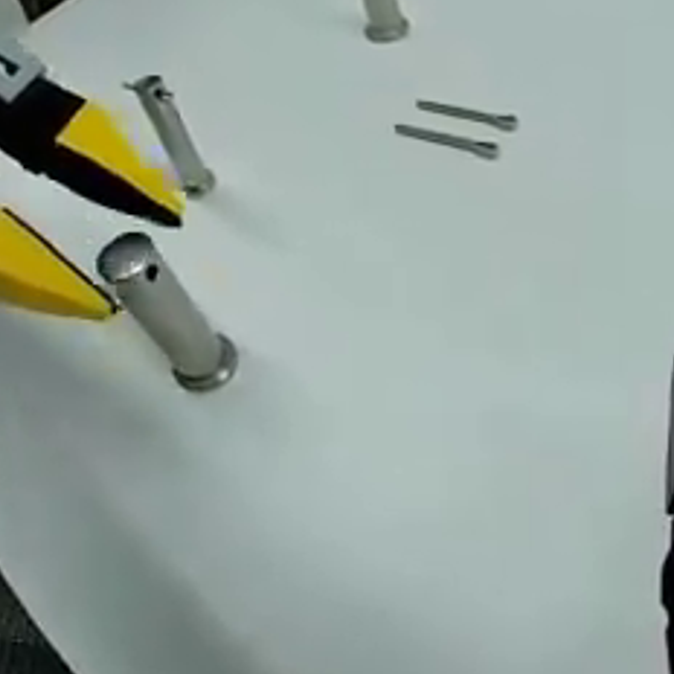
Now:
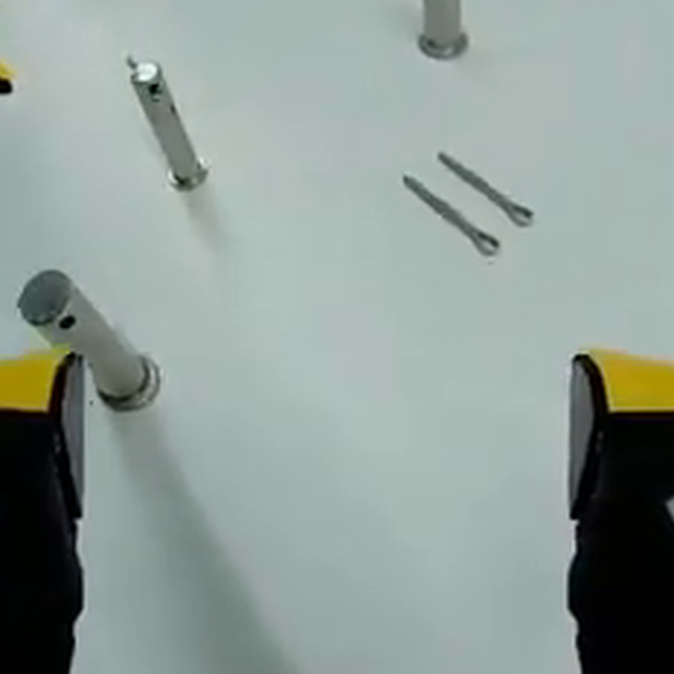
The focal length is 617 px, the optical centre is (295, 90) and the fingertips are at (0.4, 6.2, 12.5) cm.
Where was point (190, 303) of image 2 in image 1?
[239, 279]
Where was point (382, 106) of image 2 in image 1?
[351, 84]
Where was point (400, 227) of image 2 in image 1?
[403, 161]
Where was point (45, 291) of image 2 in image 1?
[126, 250]
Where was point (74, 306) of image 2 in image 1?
[158, 262]
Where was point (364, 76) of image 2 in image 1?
[328, 69]
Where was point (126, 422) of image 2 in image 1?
[208, 399]
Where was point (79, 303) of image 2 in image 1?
[158, 255]
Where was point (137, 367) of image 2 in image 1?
[214, 343]
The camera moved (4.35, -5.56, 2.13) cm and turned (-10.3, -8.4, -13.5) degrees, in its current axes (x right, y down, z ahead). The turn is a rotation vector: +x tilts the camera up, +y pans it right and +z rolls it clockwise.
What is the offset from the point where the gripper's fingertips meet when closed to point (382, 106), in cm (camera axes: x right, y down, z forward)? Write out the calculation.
Same point in image 1: (351, 84)
Lens distortion: small
Without the rotation = (351, 84) rotated by (10.3, 8.4, 13.5) degrees = (458, -4)
Shift in y = -4 − 106 = -110 px
Pixels from centre = -4 − 90 = -94 px
Depth = (focal length × move down − pixels from centre × move ahead) / shift = (617 × (-5.56) − (-94) × 2.13) / (-110) = (-3430.52 − (-200.22)) / (-110) = -3230.3 / (-110) = 29.4 cm
Right of the camera = (x − centre x) × depth / focal length = (382 − 295) × 29.4 / 617 = 4.1 cm
Down from the camera = (y − centre y) × depth / focal length = (106 − 90) × 29.4 / 617 = 0.8 cm
Offset = (right, down, depth) − fingertips = (4.1, 0.8, 29.4) − (0.4, 6.2, 12.5) = (3.7, -5.4, 16.9) cm
Between the fingers? no
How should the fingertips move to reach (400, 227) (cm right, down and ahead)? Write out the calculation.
Same point in image 1: (403, 161)
Lens distortion: small
Without the rotation = (403, 161) rotated by (10.3, 8.4, 13.5) degrees = (490, 86)
Shift in y = 86 − 227 = -141 px
Pixels from centre = 86 − 90 = -4 px
Depth = (focal length × move down − pixels from centre × move ahead) / shift = (617 × (-5.56) − (-4) × 2.13) / (-141) = (-3430.52 − (-8.52)) / (-141) = -3422 / (-141) = 24.3 cm
Right of the camera ≈ 4.3 cm
Down from the camera ≈ 5.5 cm
Offset = (right, down, depth) − fingertips = (4.3, 5.5, 24.3) − (0.4, 6.2, 12.5) = (3.9, -0.7, 11.8) cm
Between the fingers? no
